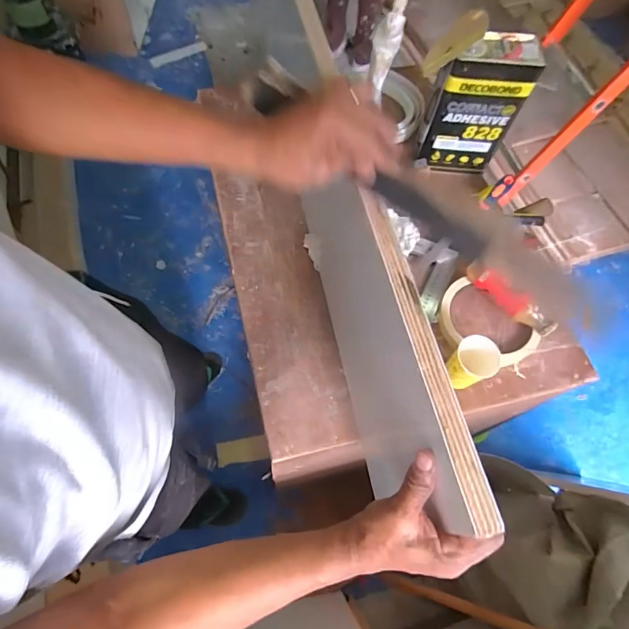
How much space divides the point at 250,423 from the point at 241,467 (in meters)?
0.157

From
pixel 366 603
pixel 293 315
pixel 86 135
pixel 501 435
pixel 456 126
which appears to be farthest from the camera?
pixel 501 435

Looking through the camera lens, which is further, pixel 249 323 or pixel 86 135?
pixel 249 323

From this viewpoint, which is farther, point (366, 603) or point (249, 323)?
point (366, 603)

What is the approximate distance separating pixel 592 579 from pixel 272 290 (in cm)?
84.1

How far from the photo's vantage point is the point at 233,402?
141.0 centimetres

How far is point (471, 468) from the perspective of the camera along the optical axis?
28.8 cm

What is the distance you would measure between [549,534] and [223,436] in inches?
37.85

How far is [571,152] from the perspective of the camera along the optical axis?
190.7 cm

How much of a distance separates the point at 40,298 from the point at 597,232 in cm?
214.7

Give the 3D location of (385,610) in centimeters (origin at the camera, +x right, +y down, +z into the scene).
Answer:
(21.3, 89.4, 113.6)

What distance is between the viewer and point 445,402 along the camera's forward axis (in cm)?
31.0

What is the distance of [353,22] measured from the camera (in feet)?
7.179

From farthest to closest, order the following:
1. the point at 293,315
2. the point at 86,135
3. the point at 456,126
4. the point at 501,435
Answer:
the point at 501,435
the point at 456,126
the point at 293,315
the point at 86,135

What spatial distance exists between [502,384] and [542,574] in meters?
0.458

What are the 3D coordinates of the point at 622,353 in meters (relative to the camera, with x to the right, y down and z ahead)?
(1.249, 0.166, 1.647)

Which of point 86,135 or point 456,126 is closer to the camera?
point 86,135

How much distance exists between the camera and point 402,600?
114.3 cm

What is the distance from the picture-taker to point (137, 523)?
47.3 centimetres

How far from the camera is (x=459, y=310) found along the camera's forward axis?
31.64 inches

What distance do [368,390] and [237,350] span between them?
0.847 metres

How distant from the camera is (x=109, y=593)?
31.7 cm

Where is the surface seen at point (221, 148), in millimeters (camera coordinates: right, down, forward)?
(-86, -151, 366)
